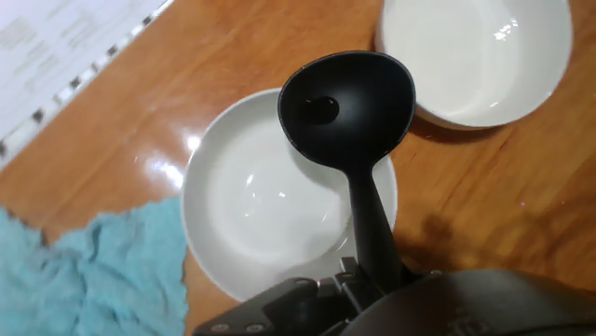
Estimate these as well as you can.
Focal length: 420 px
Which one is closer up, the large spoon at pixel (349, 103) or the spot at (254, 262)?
the large spoon at pixel (349, 103)
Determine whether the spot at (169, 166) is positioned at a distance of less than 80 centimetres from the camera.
yes
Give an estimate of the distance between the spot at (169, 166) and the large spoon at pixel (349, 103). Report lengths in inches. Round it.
~10 inches
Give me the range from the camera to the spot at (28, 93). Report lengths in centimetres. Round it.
~41 centimetres
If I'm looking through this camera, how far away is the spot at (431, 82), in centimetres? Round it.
~44 centimetres
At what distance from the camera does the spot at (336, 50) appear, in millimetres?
~447 millimetres
